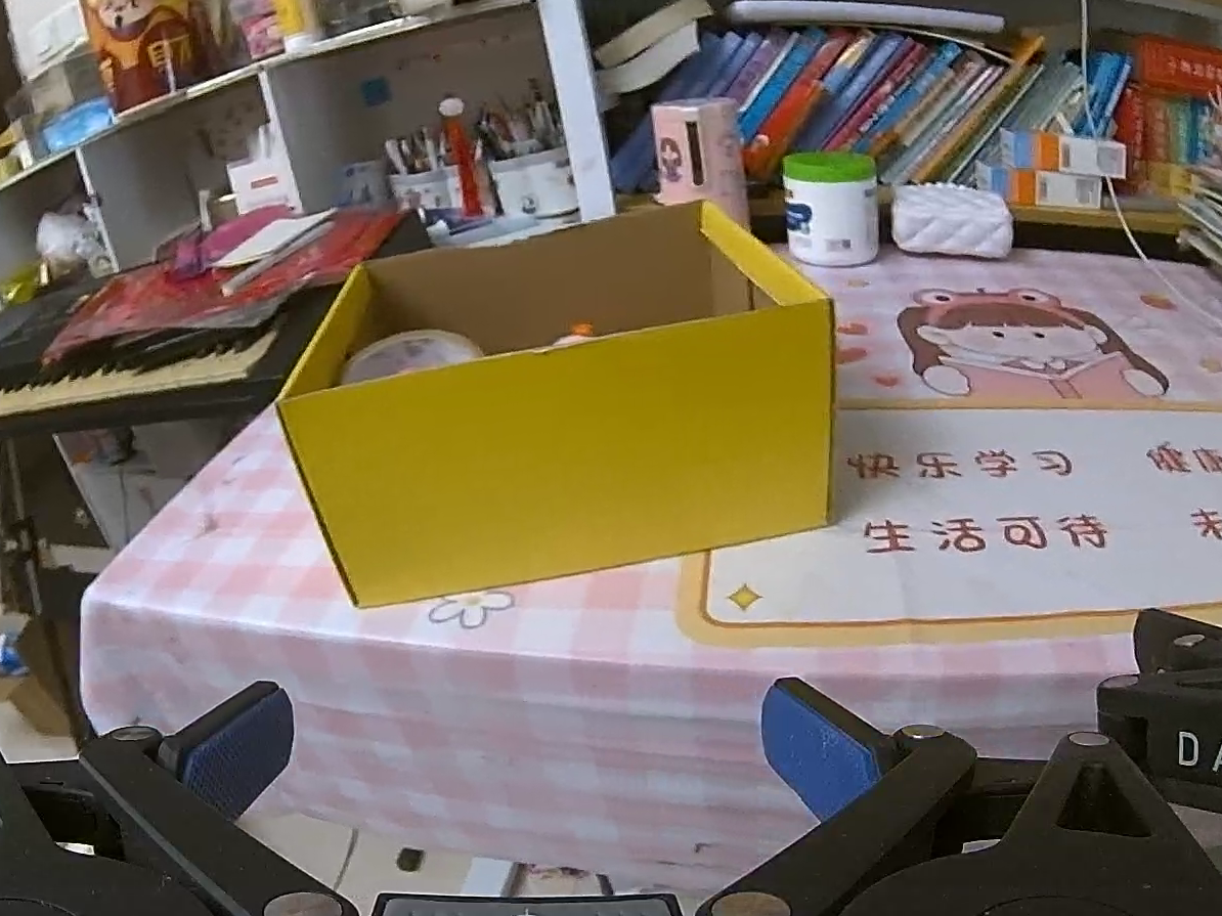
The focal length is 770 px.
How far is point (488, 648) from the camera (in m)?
0.330
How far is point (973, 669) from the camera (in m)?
0.263
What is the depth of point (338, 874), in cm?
102.8
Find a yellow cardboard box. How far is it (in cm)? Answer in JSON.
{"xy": [678, 432], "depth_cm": 31.9}
